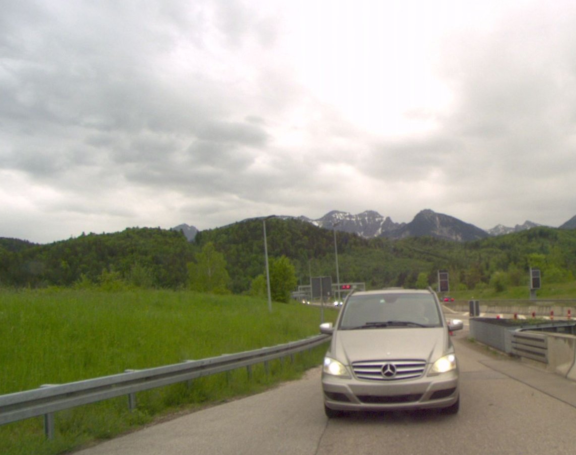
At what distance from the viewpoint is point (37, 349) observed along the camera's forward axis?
10.1 m

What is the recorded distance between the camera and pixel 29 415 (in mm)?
5507

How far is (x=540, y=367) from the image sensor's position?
943 cm

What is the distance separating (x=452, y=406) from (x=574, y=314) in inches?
1273

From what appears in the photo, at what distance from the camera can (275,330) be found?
18.6 metres

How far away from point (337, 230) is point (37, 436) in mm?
46674

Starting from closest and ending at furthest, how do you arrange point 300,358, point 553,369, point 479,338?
point 553,369 < point 300,358 < point 479,338

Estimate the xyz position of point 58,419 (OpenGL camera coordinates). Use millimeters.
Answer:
(-2553, -2248, -5799)

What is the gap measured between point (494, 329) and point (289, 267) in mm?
43356

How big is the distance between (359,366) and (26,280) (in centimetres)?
3760

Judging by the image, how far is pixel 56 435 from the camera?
6236 millimetres

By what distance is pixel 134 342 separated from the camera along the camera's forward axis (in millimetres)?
11852

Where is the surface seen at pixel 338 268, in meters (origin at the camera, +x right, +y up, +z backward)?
(5.99, -4.51, -50.95)

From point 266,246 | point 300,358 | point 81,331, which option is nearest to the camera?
point 81,331

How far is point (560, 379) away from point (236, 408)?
6.42 m

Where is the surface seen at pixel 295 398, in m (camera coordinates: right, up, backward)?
(0.17, -3.22, -8.50)

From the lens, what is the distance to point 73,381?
29.2ft

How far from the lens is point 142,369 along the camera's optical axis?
1059cm

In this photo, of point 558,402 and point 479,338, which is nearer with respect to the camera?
point 558,402

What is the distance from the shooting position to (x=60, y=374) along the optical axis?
901 centimetres

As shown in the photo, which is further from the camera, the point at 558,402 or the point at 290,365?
the point at 290,365

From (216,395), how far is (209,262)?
186 ft
